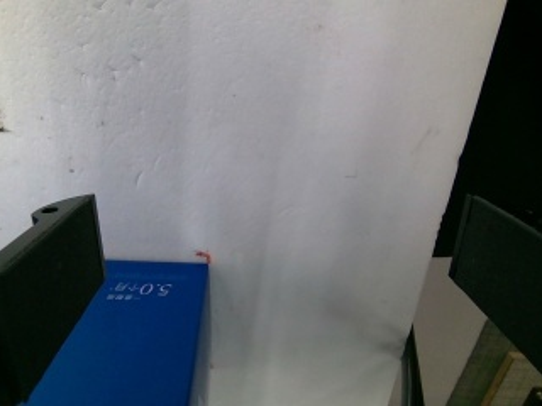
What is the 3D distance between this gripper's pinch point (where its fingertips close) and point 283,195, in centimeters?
10.7

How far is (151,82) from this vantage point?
0.186 metres

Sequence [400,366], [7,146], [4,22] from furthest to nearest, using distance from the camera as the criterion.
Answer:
[400,366], [7,146], [4,22]

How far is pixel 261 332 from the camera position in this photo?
0.854ft

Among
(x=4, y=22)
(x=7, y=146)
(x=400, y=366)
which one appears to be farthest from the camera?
(x=400, y=366)

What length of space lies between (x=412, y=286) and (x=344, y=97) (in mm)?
138

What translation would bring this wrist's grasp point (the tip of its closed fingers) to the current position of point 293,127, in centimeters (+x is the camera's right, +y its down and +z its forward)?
(1.1, -4.3, 9.1)

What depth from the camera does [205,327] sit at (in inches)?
8.51

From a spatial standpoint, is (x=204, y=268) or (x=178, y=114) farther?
(x=204, y=268)

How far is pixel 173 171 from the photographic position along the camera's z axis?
207 millimetres

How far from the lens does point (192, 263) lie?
0.231 m

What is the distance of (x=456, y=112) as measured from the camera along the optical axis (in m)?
0.207

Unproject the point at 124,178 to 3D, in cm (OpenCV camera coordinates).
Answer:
(-8.5, -1.4, 20.6)

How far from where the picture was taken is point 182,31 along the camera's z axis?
0.584 feet

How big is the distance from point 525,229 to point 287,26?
14.5 cm

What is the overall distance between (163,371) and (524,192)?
0.972 feet

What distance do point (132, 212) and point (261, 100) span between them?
10.0 centimetres

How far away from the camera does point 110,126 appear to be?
0.193 m

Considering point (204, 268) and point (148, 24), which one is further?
point (204, 268)

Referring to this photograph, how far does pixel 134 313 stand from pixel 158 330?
0.059 feet

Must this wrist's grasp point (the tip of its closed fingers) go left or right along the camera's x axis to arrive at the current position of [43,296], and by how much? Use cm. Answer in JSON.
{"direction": "left", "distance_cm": 4.6}

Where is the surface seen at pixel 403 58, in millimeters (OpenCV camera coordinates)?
(67, -74, 193)

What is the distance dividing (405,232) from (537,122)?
0.450ft

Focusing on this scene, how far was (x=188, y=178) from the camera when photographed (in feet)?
0.686

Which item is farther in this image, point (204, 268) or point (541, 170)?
point (541, 170)

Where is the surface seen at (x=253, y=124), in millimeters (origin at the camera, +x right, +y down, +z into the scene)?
(-10, -43, 200)

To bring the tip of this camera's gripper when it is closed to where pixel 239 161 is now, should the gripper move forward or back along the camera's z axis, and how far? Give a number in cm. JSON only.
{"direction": "forward", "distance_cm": 9.6}
